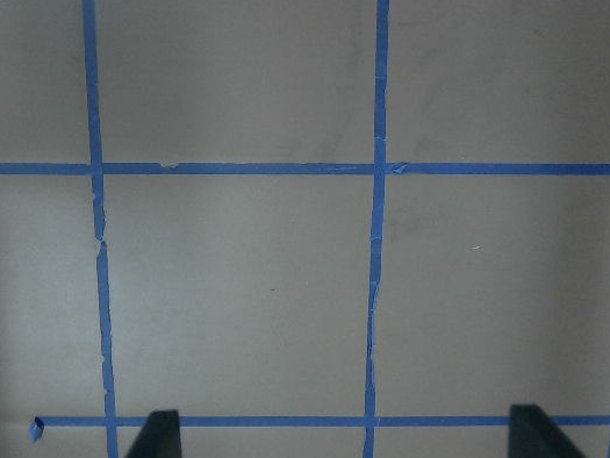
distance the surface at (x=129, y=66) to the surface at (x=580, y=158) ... 39.4 centimetres
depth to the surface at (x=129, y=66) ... 44.9 centimetres
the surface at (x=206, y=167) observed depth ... 46.4 centimetres
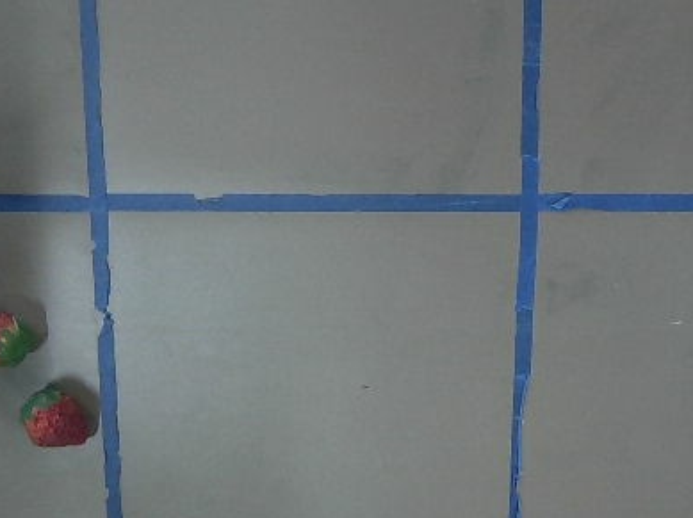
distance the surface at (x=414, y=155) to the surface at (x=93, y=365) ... 22.3 centimetres
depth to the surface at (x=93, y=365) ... 49.4 centimetres
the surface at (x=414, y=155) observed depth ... 46.6 centimetres
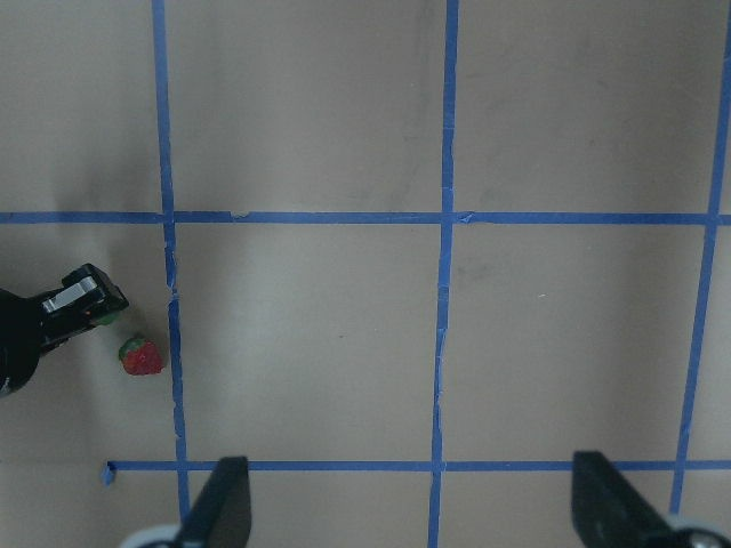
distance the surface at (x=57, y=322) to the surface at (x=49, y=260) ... 12.5 centimetres
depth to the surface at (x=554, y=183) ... 46.3 centimetres
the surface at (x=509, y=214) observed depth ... 46.7 centimetres
